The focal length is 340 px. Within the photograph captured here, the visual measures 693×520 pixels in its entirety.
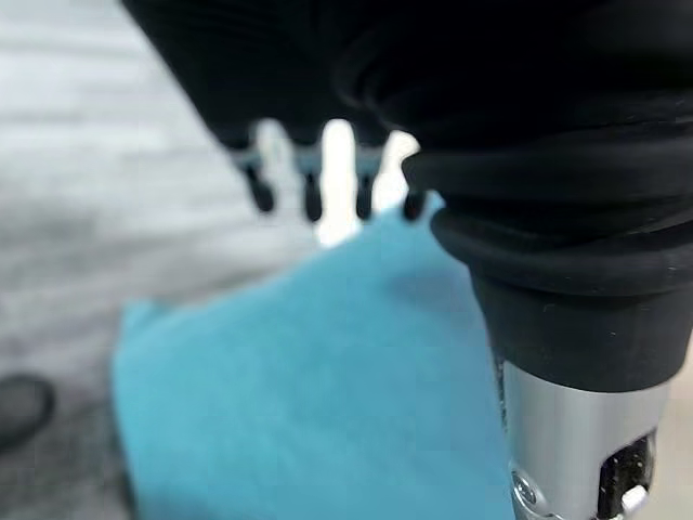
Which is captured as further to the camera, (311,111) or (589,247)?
(311,111)

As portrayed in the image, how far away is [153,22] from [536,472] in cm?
15.0

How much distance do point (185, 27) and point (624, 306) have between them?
0.111 m

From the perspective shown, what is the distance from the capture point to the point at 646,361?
77 millimetres

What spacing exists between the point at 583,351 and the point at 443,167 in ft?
0.175

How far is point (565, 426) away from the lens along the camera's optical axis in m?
0.088

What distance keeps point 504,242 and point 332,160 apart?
171 millimetres

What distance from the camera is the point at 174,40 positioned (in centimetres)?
7.6

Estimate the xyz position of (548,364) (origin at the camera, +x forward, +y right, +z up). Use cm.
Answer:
(8.5, 4.8, -2.1)

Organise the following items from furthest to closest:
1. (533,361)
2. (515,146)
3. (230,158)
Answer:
(230,158) > (533,361) > (515,146)

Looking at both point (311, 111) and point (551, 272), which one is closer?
point (551, 272)

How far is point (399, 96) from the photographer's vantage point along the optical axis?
6.9 cm

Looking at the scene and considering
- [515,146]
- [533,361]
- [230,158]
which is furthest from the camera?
[230,158]

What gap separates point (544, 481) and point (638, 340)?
50 millimetres

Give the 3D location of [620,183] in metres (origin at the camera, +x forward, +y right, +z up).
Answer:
(0.057, 0.045, 0.016)

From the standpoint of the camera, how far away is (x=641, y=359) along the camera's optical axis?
76 millimetres

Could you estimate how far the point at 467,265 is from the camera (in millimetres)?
86

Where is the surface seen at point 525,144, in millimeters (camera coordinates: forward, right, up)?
(63, 32, 25)

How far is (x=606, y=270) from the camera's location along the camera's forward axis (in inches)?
2.56

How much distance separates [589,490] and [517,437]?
0.070ft

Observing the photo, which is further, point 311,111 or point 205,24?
point 311,111

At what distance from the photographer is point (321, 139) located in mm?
115

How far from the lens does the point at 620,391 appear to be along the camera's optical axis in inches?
3.13
